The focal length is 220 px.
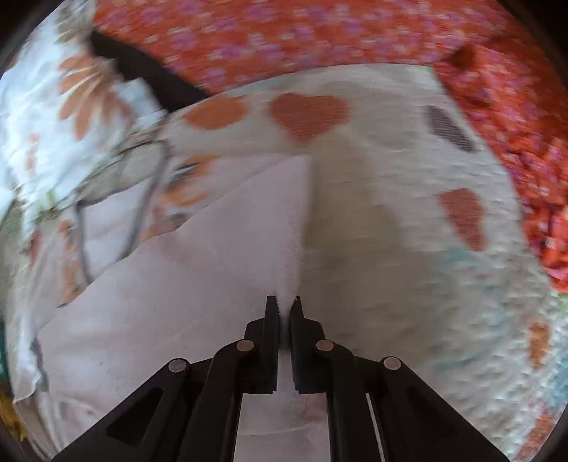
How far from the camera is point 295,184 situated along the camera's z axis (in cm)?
16.3

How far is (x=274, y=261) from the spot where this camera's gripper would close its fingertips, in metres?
0.028

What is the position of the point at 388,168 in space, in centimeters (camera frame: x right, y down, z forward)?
(9.5, -6.6, 16.8)

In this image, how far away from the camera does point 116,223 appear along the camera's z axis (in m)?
0.180

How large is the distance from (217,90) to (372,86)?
0.246 m

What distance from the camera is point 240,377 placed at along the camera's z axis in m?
0.067

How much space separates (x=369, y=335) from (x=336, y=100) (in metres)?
0.242

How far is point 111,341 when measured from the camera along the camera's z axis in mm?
135

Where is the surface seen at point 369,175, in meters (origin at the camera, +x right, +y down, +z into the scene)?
(0.075, -0.059, 0.168)

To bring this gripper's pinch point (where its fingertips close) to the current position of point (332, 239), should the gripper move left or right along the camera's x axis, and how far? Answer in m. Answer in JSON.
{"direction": "right", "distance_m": 0.036}

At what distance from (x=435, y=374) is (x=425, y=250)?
9.6 centimetres

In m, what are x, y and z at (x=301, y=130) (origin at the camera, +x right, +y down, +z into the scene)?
(0.021, -0.111, 0.193)

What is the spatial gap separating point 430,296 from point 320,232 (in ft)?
0.323

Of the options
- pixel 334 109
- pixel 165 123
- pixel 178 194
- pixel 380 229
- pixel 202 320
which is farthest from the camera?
pixel 165 123

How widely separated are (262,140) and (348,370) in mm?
200

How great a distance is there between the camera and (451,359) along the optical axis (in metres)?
0.109

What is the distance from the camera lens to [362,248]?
0.494ft

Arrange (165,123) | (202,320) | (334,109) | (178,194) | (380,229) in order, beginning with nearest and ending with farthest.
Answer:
1. (202,320)
2. (380,229)
3. (178,194)
4. (334,109)
5. (165,123)

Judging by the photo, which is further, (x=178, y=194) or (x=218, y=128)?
(x=218, y=128)

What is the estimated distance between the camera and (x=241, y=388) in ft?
0.214

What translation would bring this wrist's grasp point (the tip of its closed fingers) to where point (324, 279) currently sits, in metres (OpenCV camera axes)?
(0.029, -0.013, 0.017)

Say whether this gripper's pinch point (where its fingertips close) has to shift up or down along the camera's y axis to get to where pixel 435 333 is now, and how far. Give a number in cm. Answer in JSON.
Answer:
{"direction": "down", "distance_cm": 2.8}

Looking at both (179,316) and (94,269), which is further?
(94,269)

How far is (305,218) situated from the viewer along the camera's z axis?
6.13 inches

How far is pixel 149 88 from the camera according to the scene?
0.233 meters

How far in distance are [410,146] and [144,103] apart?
37.2 cm

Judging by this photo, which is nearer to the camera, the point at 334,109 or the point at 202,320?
the point at 202,320
